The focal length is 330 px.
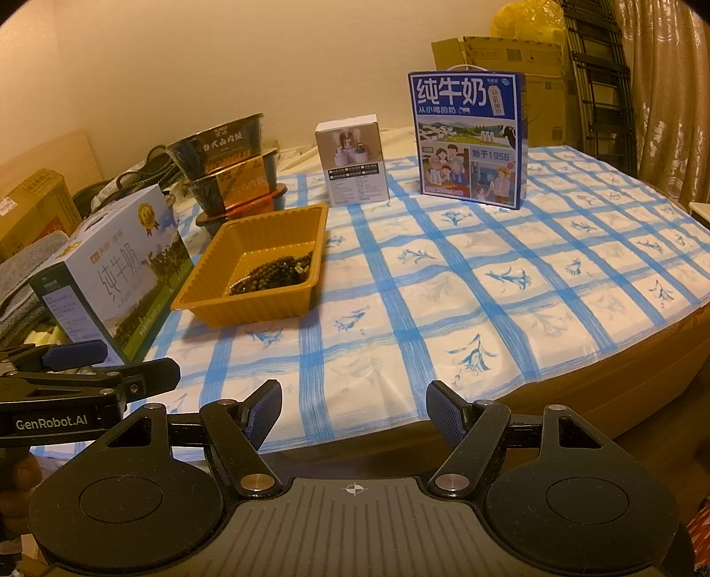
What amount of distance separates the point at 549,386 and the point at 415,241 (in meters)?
0.35

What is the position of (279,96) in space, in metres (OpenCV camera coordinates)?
(-0.331, -0.938, 1.239)

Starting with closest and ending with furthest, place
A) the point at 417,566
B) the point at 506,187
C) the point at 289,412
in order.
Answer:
1. the point at 417,566
2. the point at 289,412
3. the point at 506,187

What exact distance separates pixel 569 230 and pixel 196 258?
78.2 cm

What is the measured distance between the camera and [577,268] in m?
0.44

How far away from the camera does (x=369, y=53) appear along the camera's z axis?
116.1 centimetres

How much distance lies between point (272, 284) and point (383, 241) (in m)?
0.23

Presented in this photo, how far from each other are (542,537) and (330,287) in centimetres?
48.0

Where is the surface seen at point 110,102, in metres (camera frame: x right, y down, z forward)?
(-1.176, -0.986, 1.042)

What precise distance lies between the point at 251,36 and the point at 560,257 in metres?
1.46

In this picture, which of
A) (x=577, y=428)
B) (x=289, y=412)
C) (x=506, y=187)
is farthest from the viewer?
(x=506, y=187)

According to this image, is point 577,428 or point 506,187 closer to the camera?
point 577,428

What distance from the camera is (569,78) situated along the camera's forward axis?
109.1 cm

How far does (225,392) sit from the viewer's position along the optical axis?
36.2cm

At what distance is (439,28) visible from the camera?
1.08 meters

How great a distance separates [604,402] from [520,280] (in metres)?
0.22

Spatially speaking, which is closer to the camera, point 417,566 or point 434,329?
point 417,566

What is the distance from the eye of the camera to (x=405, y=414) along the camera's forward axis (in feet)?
1.05

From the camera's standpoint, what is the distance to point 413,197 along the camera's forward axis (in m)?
0.73

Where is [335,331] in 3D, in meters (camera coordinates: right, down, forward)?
(-0.024, 0.032, 0.427)

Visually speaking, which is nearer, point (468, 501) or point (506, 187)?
point (468, 501)

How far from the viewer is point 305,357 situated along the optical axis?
1.314 ft

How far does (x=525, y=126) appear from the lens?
0.53 metres
